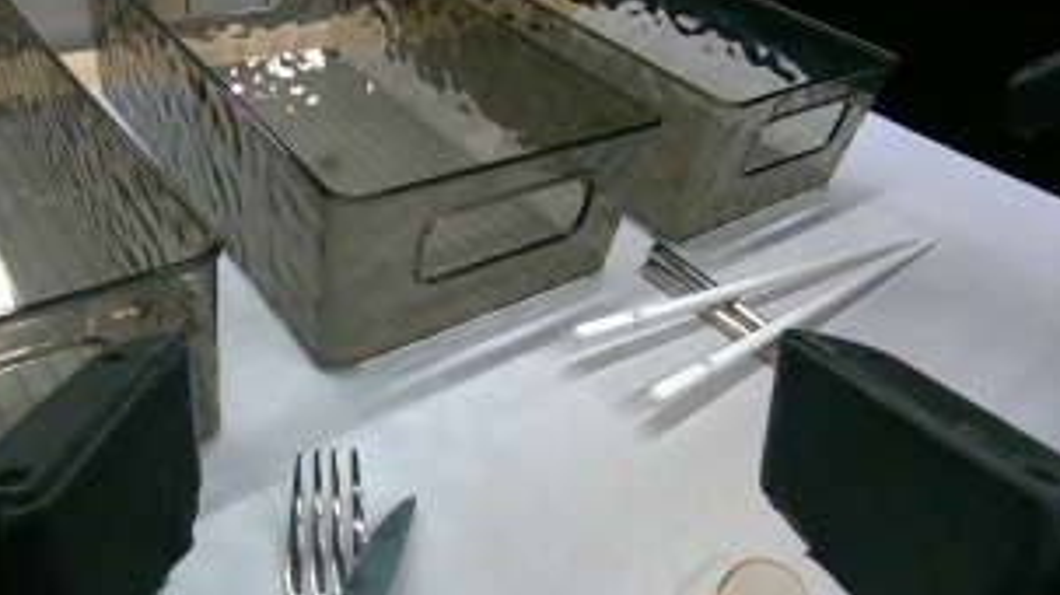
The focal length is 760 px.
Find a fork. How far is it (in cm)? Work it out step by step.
Position in the image: (327, 516)
Opposite edges: (287, 548), (356, 553)
Apparent size = √((356 - 287)² + (553 - 548)²) = 69 px
Physical size ≈ 2.1 cm
Distance = focal length · physical size / apparent size = 760 · 2.1 / 69 = 23.1 cm
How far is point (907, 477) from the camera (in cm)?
7.4
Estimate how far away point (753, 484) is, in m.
0.265
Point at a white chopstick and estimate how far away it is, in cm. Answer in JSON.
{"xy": [729, 355], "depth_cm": 31.8}
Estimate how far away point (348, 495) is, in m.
0.240
